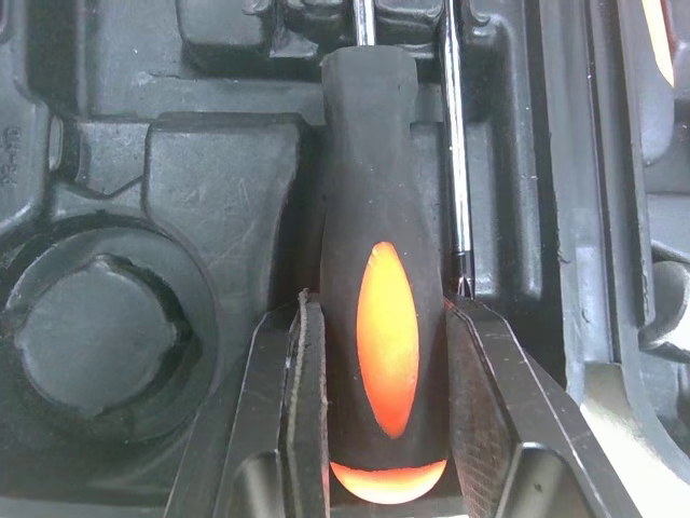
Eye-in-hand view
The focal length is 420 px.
Pixel [385, 319] has a depth from the camera of 77 millimetres.
The 3D distance between pixel [215, 157] and pixel [451, 150] comes to 57 millimetres.
The direct distance between pixel [355, 87] and pixel [493, 474] works out to 73 millimetres.
The scene depth at pixel [451, 150] is 106 millimetres.
